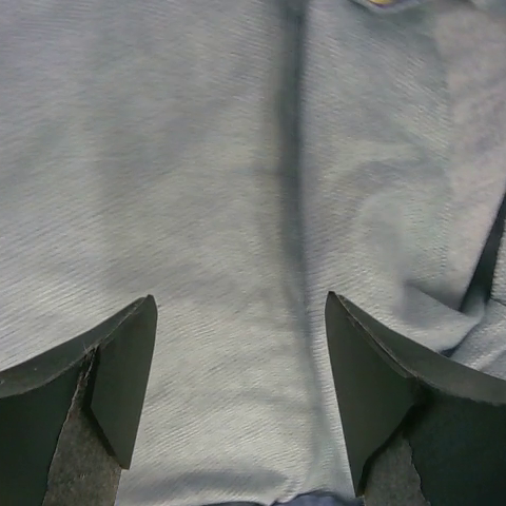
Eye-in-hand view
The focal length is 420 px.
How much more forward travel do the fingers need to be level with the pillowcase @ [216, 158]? 96 mm
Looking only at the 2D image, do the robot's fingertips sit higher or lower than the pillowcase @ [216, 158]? lower
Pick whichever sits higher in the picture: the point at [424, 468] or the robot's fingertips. the robot's fingertips
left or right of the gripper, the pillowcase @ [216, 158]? left
